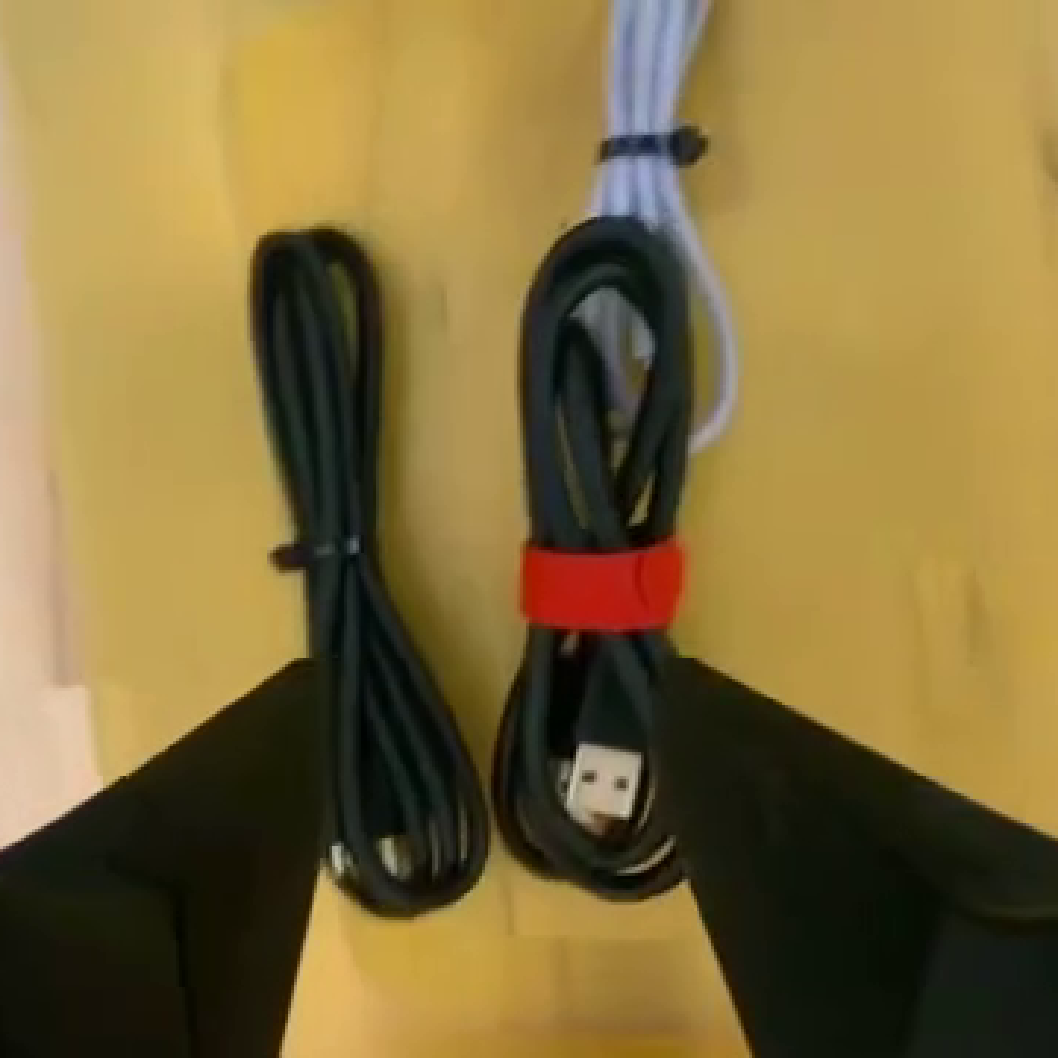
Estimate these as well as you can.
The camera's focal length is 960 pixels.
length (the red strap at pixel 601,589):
0.028 metres
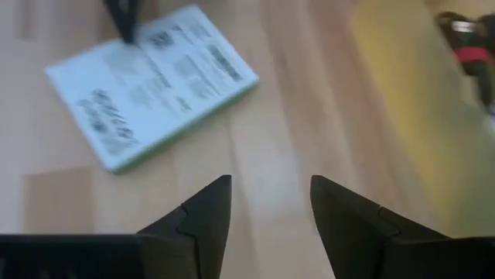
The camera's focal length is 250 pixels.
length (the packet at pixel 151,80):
0.124 metres
